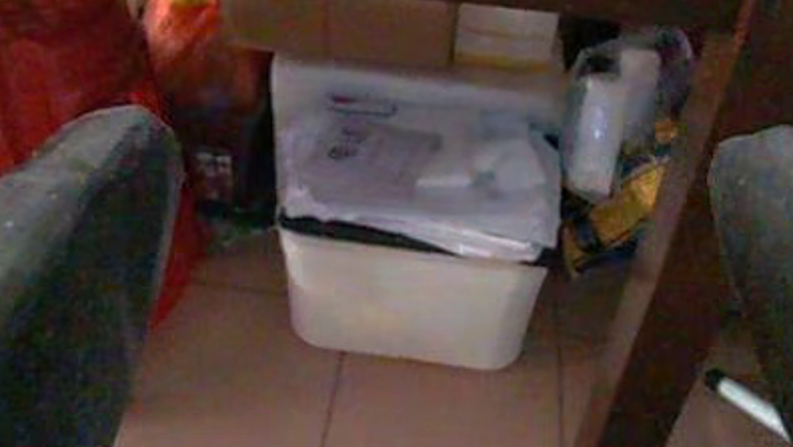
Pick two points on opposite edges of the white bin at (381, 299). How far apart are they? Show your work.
Physical span ≈ 28.6 cm
Endpoints: (289, 286), (527, 322)
Apparent span = sqrt((527 - 289)^2 + (322 - 286)^2) = 241 px
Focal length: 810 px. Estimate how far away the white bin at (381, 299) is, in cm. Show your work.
Depth = focal length * physical span / apparent span = 810 * 28.6 / 241 = 96.1 cm
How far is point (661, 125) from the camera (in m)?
0.942
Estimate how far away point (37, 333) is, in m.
0.064
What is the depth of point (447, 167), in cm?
93.1
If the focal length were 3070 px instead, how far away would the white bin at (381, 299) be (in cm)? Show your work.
Depth = focal length * physical span / apparent span = 3070 * 28.6 / 241 = 364.3 cm
